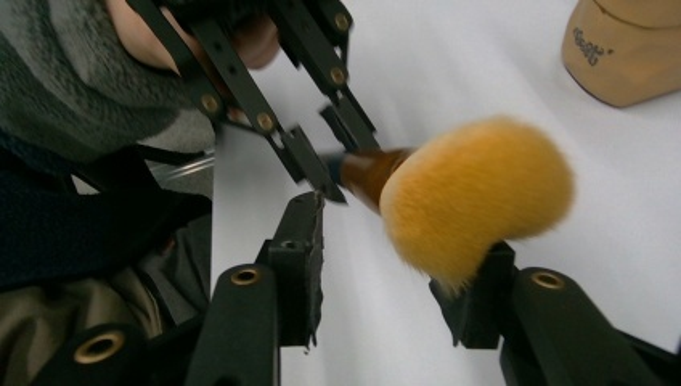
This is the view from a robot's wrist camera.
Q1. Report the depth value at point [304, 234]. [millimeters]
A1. approximately 80 mm

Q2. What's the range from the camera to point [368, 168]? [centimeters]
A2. approximately 11.9 cm

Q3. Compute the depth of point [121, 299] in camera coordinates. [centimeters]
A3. approximately 32.1 cm

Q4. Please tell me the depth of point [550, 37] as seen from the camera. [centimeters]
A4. approximately 28.2 cm

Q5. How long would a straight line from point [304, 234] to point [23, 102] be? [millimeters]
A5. approximately 276 mm

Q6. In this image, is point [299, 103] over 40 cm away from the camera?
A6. no

